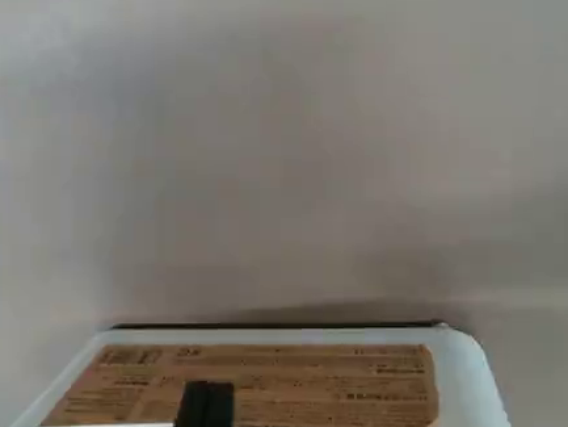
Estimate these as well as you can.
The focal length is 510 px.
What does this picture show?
A white object with rounded corners and a brown, printed panel on it sits in front of a plain, blurry greyish surface, with a small black item at the bottom.
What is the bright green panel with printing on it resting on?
The panel is brown, not green; it's on a white surface.
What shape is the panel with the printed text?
Roughly rectangular, with rounded corners
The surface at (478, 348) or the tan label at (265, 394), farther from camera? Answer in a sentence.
Seen from the camera, of the surface at (478, 348) and the tan label at (265, 394) the further one is the surface at (478, 348).
